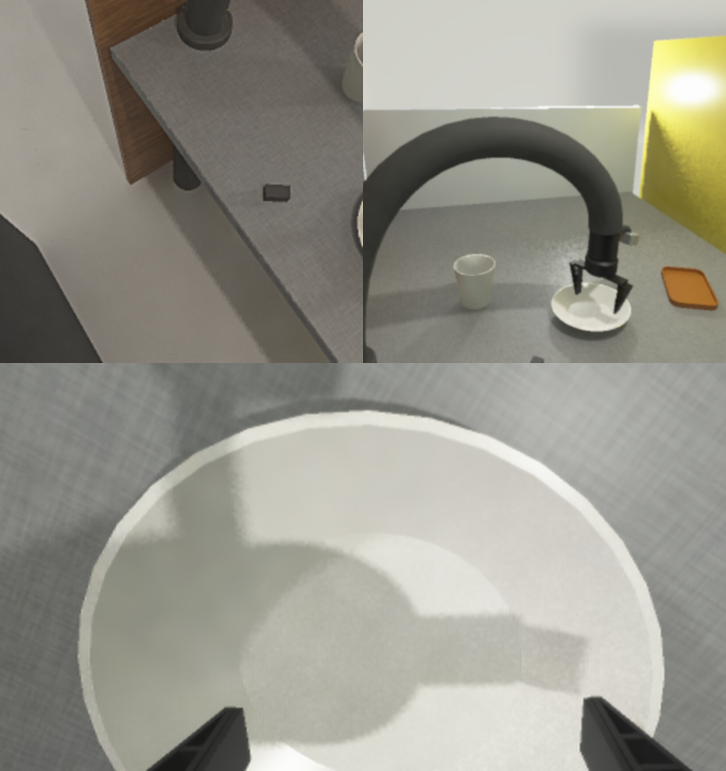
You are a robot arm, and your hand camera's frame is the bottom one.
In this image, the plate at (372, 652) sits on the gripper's left.
